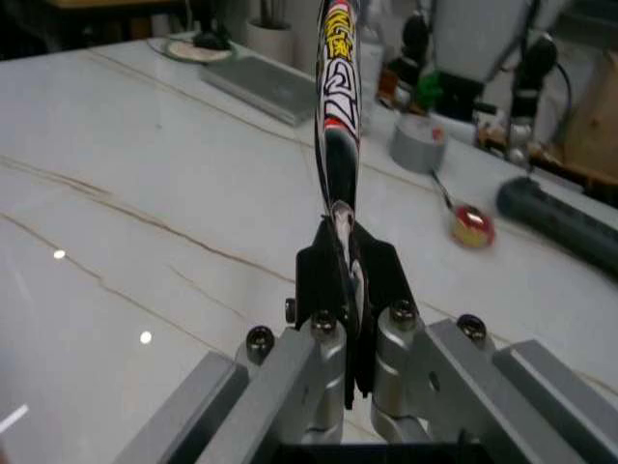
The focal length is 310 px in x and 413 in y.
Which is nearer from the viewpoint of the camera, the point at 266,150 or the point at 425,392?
the point at 425,392

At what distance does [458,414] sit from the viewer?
0.222 feet

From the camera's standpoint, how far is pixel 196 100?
68.7cm

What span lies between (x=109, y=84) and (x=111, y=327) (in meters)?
0.562

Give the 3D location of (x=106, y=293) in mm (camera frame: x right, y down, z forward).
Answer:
(-215, 49, 334)

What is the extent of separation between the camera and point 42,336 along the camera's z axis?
29.4 cm

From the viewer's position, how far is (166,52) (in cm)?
86.7

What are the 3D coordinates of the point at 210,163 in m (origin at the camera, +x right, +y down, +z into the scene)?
(-0.158, -0.087, 0.521)

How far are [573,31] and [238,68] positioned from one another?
1.882 metres

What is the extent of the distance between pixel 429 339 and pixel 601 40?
7.462 feet

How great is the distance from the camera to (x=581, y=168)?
157.3cm

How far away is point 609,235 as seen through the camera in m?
0.437

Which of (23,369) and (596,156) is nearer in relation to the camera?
(23,369)

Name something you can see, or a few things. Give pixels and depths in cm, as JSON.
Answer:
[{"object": "wrapper", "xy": [338, 86], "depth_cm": 14.5}]

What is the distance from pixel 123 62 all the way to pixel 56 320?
668 millimetres

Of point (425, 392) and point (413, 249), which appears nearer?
point (425, 392)

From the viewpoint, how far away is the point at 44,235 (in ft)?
1.240

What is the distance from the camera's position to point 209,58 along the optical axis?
869 mm
